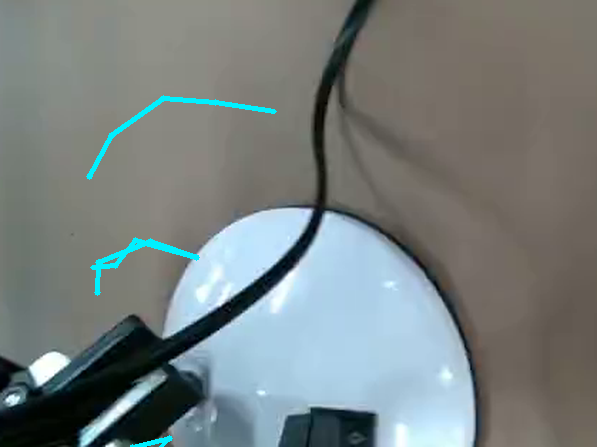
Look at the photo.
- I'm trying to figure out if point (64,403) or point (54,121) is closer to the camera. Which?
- point (64,403)
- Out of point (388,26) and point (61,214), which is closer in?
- point (388,26)
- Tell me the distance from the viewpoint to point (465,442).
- 16.8 centimetres
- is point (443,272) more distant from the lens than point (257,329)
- nope
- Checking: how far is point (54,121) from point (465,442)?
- 26.7 centimetres
